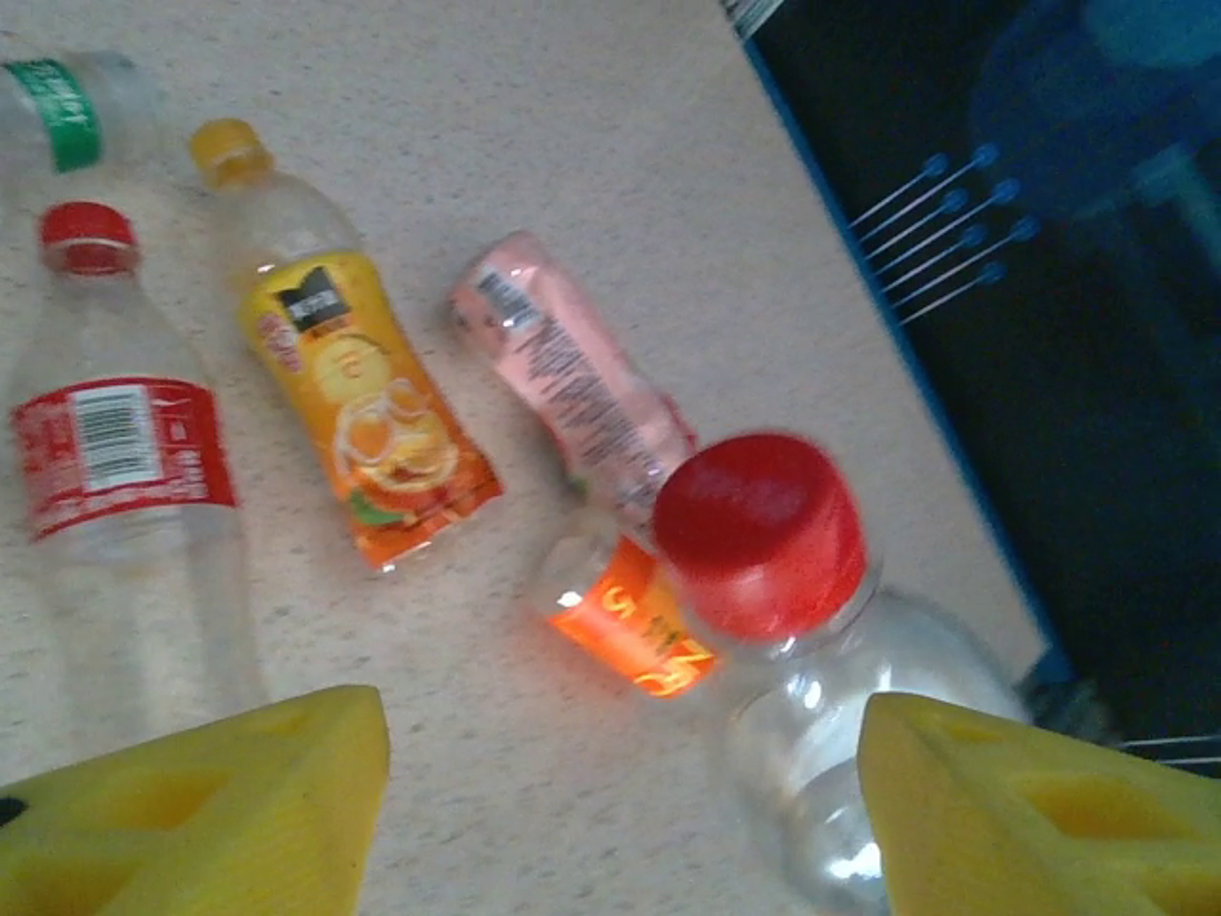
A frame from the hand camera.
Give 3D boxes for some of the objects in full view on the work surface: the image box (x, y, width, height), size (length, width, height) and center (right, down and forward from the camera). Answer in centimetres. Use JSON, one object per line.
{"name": "bottle with orange label", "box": [191, 120, 311, 449], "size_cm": [19.9, 5.1, 6.2], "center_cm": [-12.8, -5.0, 31.6]}
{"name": "bottle with orange label", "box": [527, 508, 188, 190], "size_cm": [9.5, 4.4, 6.3], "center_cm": [-0.4, 7.8, 34.8]}

